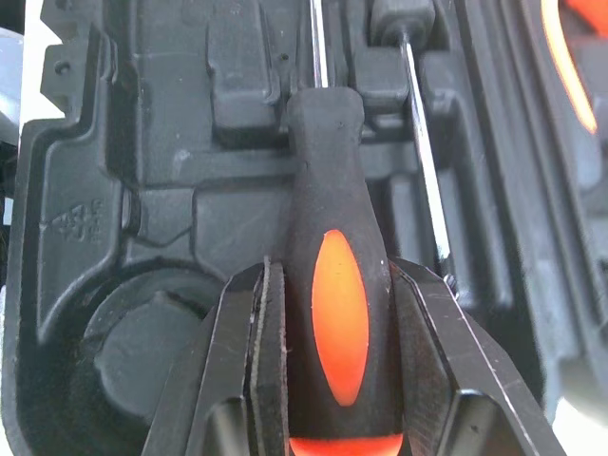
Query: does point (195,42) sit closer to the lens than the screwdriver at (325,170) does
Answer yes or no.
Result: no
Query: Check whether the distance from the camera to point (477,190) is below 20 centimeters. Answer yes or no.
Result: yes
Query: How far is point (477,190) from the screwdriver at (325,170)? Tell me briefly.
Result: Taking depth into account, point (477,190) and the screwdriver at (325,170) are 4.9 centimeters apart.
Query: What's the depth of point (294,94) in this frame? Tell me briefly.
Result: The distance from the camera to point (294,94) is 10.2 centimeters.
